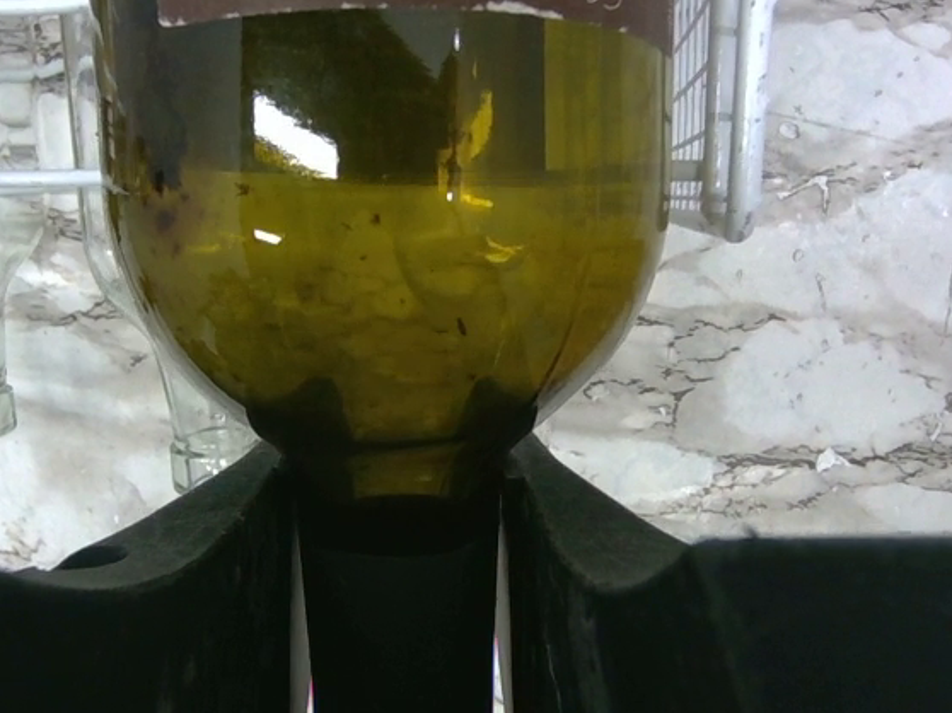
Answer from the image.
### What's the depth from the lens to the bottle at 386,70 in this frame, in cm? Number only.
8.1

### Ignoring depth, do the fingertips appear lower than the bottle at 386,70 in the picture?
yes

